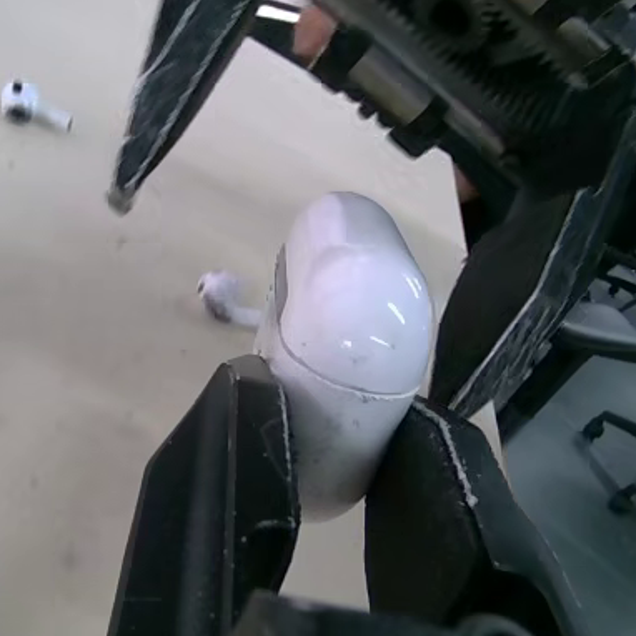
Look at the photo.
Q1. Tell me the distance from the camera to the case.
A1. approx. 3.0 inches

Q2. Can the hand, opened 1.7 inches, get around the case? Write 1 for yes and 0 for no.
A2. 1

